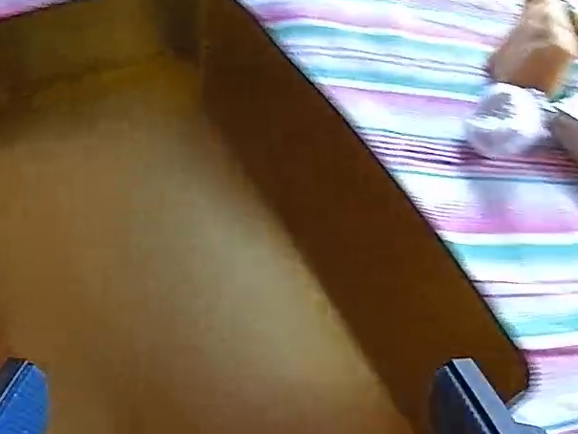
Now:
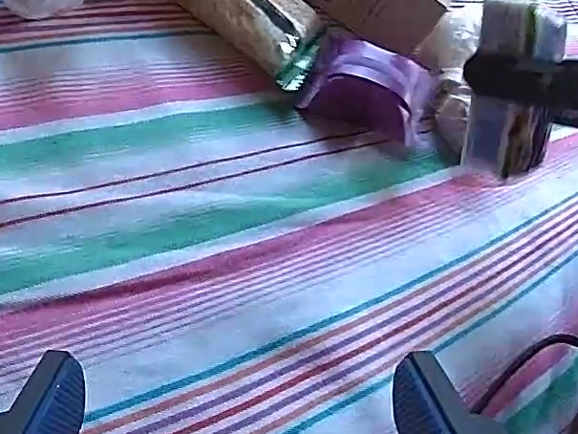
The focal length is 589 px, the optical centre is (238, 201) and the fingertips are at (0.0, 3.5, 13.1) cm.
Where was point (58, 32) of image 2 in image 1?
[502, 170]
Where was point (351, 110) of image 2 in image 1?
out of view
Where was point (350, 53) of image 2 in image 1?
out of view
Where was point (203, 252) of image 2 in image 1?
out of view
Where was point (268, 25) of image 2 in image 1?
out of view
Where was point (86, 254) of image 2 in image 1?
[536, 325]
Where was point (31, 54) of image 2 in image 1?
[489, 183]
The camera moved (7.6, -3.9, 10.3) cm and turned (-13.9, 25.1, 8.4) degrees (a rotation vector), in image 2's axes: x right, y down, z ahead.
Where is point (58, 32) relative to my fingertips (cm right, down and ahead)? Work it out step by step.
Match in image 1: (502, 170)
Lens distortion: too large to triangulate
Depth by eye: about 24.0 cm
Right of the camera: about -7.8 cm
Down from the camera: about -7.4 cm
Offset = (right, down, depth) - fingertips = (-7.8, -7.4, 24.0) - (0.0, 3.5, 13.1) = (-7.8, -10.9, 10.9) cm
Would closing now pinch that exact spot? no
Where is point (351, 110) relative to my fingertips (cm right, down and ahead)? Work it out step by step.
Match in image 1: out of view, so can't triangulate
Depth by eye: about 27.8 cm
Right of the camera: about 5.5 cm
Down from the camera: about -4.4 cm
Offset = (right, down, depth) - fingertips = (5.5, -4.4, 27.8) - (0.0, 3.5, 13.1) = (5.5, -7.9, 14.7) cm
Would closing now pinch that exact spot? no
